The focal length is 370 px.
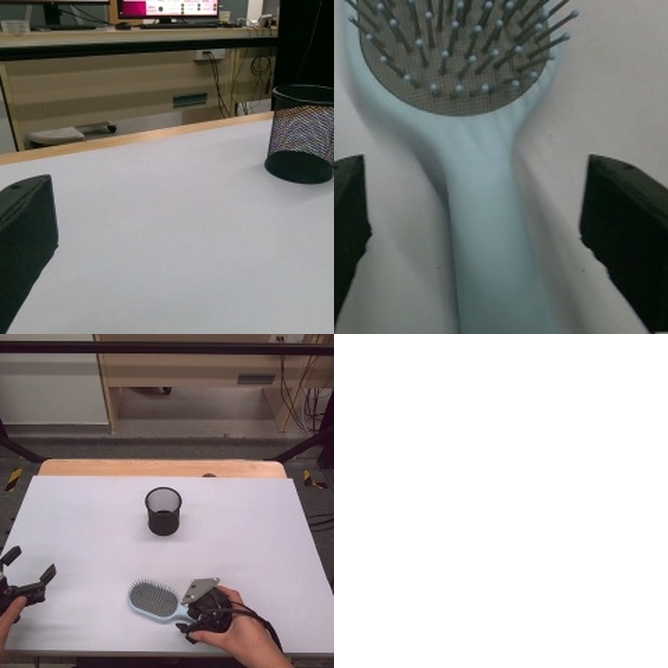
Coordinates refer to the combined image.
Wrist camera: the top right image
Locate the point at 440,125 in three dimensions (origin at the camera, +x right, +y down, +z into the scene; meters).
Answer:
(-0.021, -0.014, 0.127)

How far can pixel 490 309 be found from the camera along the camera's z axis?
115 millimetres

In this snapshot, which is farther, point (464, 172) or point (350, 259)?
point (464, 172)

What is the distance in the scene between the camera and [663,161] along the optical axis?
144 mm

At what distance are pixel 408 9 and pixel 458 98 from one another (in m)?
0.040

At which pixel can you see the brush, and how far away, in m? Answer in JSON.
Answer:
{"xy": [470, 62], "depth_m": 0.133}

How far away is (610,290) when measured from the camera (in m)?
0.134

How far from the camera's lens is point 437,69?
0.434 feet

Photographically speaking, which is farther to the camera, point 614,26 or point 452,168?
point 614,26

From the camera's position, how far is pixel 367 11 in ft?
0.437

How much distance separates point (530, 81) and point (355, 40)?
0.066 meters

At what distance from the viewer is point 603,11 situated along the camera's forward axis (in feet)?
0.508

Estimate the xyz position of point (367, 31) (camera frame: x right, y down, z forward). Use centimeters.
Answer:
(-4.9, -5.0, 13.1)

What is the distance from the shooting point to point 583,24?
0.152 m

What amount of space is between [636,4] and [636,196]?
0.357 ft

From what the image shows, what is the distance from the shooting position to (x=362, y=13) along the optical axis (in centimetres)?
13.1

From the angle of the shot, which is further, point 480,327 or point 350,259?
point 480,327

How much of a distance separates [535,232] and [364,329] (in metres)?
0.066
